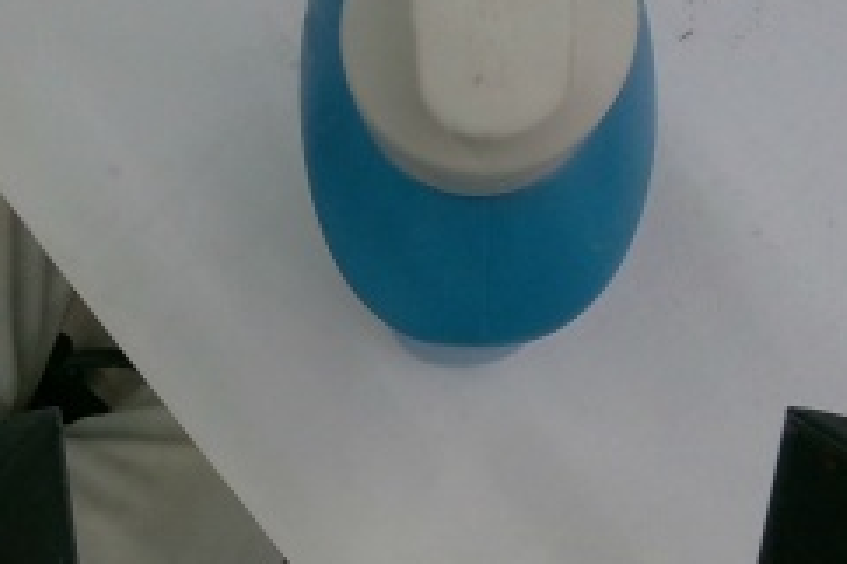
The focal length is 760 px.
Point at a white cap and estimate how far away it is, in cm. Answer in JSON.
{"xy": [488, 57], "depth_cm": 7.5}
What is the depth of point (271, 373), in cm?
27.8
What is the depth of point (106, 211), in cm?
28.3
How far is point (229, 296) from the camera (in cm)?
27.9
